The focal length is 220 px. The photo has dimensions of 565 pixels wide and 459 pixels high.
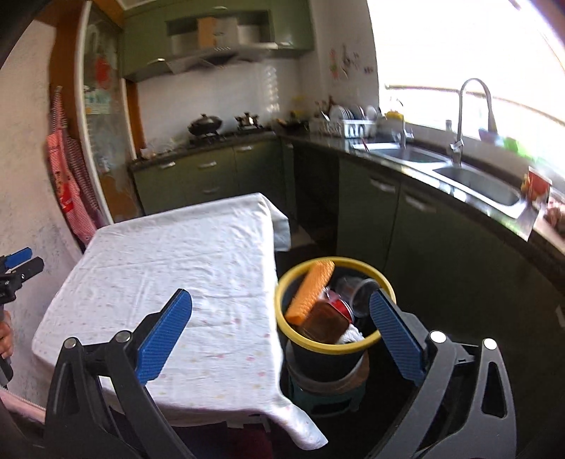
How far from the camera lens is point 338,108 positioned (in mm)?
1383

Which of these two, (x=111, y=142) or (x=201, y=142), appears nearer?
(x=111, y=142)

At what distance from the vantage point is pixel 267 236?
50.3 centimetres

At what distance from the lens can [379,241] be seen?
0.820 metres

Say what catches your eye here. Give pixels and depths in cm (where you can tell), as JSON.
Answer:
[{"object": "orange foam net", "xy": [311, 290]}, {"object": "bin", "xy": [382, 283], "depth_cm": 39.2}]

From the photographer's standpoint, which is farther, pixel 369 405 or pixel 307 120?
pixel 307 120

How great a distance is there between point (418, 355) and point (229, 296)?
0.325 metres

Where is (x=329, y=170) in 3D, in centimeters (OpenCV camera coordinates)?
(25.9, -31.5, 107.5)

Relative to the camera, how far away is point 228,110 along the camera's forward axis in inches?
73.62

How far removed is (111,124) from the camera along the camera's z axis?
1.078 metres

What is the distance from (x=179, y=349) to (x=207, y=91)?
86.41 inches

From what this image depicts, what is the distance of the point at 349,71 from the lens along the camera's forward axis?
131.6cm

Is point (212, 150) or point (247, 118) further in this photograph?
point (247, 118)

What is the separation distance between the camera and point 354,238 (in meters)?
1.015

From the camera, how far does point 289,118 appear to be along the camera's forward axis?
71.11 inches

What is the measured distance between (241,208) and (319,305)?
1.237 feet

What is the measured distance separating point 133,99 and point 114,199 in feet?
3.691

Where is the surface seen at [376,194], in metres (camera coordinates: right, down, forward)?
(0.371, -0.140, 0.770)
